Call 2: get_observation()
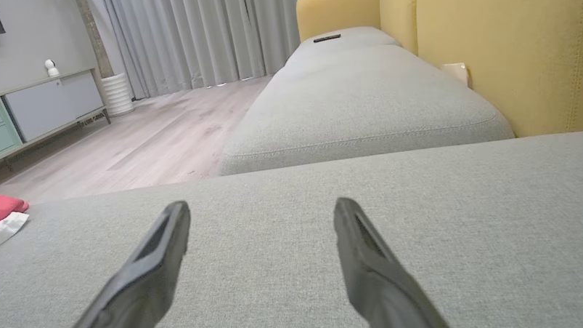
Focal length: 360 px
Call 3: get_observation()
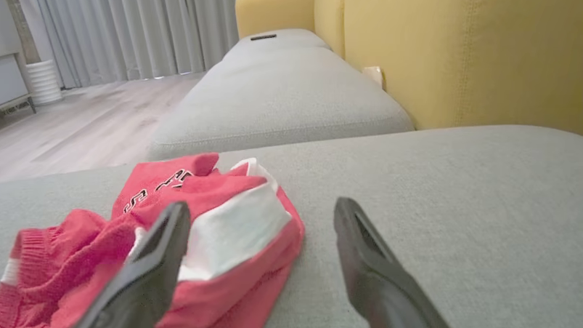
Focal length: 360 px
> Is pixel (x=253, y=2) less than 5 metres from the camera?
yes
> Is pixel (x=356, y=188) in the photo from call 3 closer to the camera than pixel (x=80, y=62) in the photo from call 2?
yes
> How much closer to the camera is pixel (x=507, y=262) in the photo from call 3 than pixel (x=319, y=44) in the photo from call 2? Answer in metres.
1.70 metres
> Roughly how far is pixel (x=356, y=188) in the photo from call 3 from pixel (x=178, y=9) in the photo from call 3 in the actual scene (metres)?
3.88 metres
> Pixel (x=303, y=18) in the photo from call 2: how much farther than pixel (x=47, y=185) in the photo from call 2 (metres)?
1.05 metres
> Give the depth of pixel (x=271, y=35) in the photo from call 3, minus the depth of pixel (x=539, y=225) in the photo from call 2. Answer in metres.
1.91 metres
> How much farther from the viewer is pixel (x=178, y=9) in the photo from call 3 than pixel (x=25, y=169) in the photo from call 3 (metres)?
2.04 metres
